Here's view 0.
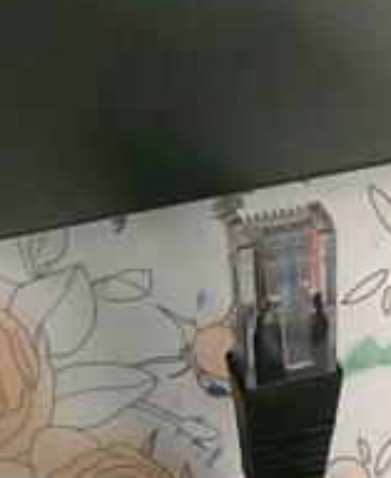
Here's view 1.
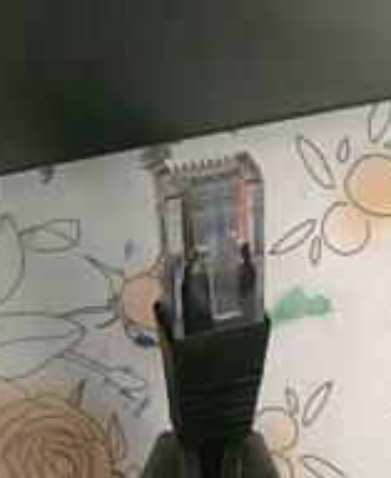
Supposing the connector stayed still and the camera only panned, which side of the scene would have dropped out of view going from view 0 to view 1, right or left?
left

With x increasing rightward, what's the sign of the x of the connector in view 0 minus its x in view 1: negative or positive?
positive

